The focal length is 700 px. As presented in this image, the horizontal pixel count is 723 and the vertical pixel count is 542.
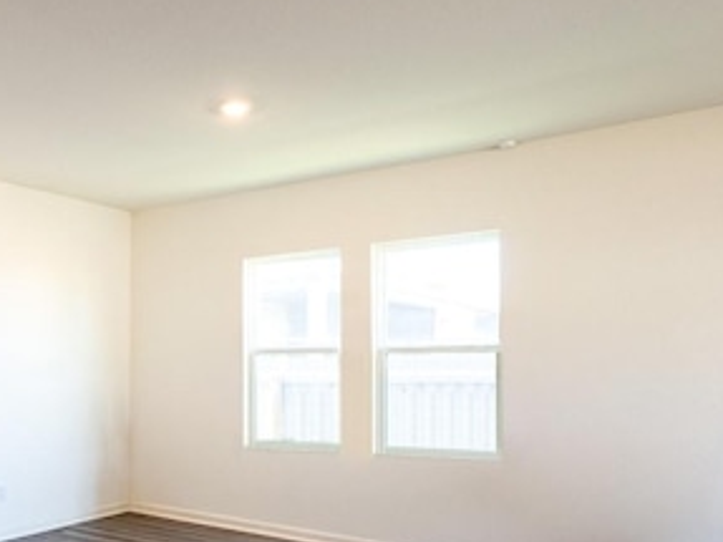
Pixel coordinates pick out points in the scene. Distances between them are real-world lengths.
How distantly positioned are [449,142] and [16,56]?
8.79 feet

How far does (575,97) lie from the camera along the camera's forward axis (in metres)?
4.16

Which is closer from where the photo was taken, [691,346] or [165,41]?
[165,41]

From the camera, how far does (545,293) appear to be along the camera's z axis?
474 cm

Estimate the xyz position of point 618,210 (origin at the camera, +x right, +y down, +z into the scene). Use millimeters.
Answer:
(1428, -312, 4623)

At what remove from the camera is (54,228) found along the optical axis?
5.49 m

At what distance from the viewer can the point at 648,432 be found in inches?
173

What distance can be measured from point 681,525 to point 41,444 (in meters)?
4.36

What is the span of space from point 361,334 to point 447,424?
0.89m

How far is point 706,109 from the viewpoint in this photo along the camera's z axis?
177 inches

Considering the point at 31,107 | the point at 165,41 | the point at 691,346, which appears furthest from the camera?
the point at 691,346

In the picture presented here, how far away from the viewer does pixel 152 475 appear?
5.89 meters

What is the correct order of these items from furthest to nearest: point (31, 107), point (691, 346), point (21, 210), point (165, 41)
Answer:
point (21, 210), point (691, 346), point (31, 107), point (165, 41)

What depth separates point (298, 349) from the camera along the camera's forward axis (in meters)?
5.54

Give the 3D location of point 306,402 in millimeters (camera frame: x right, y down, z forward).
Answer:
(-454, 1033, 5471)

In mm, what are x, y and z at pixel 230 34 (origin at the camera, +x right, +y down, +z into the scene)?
(-579, -988, 3085)

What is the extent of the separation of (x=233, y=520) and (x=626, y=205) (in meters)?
3.56

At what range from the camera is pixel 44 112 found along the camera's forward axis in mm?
3744

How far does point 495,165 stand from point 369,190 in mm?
878

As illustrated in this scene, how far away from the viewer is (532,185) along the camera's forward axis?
191 inches

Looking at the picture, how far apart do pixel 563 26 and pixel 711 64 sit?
950mm

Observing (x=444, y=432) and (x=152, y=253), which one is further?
(x=152, y=253)

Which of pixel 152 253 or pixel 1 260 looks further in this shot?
pixel 152 253
